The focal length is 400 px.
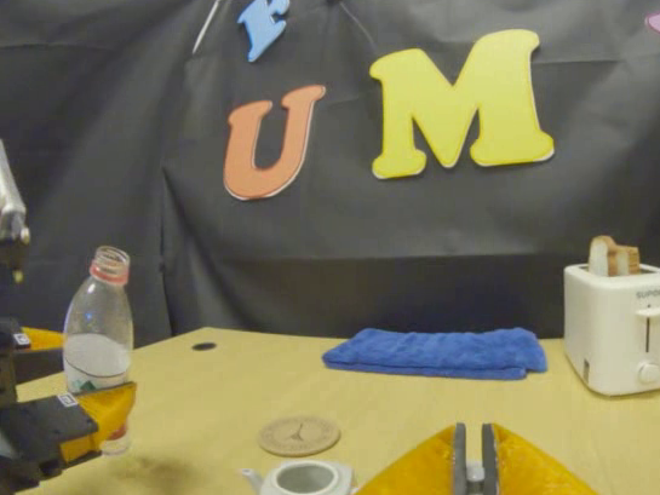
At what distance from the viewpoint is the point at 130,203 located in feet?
3.648

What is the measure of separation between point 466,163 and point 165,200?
92.2 cm

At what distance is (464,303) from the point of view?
72.0 centimetres

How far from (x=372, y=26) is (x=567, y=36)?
468 millimetres

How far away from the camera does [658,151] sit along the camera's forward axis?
47.8 cm

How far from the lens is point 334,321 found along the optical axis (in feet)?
2.927

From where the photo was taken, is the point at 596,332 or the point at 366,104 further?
the point at 366,104

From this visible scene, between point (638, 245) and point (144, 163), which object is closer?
point (638, 245)

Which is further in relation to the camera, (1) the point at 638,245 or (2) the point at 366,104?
(2) the point at 366,104

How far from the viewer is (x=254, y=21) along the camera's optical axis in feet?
3.672

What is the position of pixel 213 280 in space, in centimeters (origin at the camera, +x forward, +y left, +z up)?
(114.5, 34.9, -9.7)

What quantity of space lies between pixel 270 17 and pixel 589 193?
1.107 m

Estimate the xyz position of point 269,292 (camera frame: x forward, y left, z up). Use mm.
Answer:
(990, 155, -120)

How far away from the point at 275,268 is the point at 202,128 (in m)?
0.574

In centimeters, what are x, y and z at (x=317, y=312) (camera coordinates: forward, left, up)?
(91.4, 3.1, -16.6)

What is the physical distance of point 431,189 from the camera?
75.3 cm

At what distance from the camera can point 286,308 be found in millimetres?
966

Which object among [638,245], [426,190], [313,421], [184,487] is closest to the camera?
[184,487]

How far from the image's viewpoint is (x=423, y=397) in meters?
0.483

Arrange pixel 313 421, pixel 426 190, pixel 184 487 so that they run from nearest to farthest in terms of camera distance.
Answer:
pixel 184 487
pixel 313 421
pixel 426 190

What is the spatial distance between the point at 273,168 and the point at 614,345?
0.864 m

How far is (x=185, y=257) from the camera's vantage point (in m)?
1.200

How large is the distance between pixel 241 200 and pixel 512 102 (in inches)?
28.07
